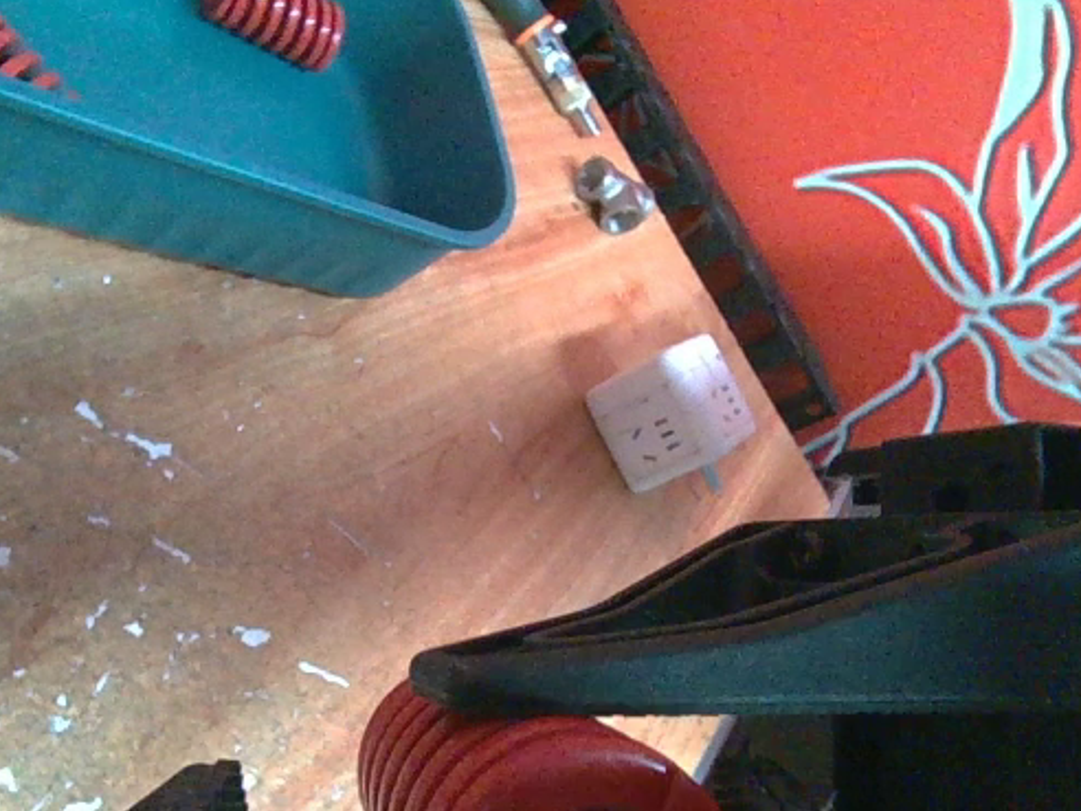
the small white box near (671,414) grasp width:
0.071m.
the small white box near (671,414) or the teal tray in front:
The teal tray.
